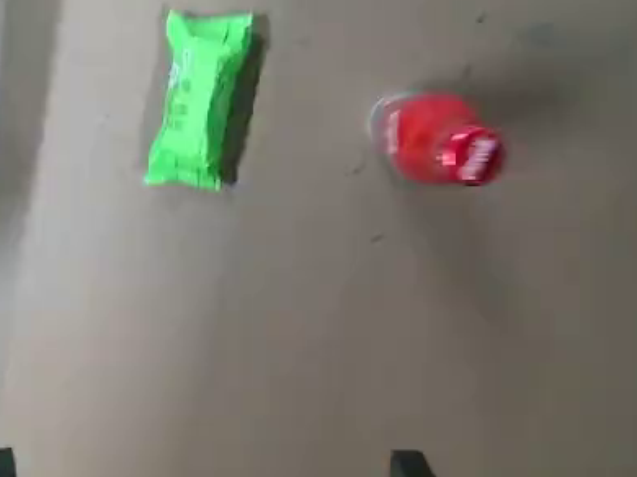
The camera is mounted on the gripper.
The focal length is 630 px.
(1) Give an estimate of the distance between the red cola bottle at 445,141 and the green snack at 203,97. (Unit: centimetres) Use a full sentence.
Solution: The real-world distance between the red cola bottle at 445,141 and the green snack at 203,97 is approximately 18.6 cm.
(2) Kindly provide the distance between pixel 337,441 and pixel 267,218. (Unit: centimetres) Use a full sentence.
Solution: Pixel 337,441 and pixel 267,218 are 19.9 cm apart.
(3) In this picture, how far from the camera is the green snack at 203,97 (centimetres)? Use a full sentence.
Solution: Seen from the camera, the green snack at 203,97 lies at a depth of 42.1 cm.
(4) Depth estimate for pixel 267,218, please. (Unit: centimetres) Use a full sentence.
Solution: Pixel 267,218 is at a depth of 48.1 cm.
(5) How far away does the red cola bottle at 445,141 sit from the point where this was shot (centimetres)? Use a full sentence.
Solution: From the lens, the red cola bottle at 445,141 is about 30.6 cm away.
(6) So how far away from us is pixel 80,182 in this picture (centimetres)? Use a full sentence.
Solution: From where the picture was taken, pixel 80,182 is about 46.6 cm away.
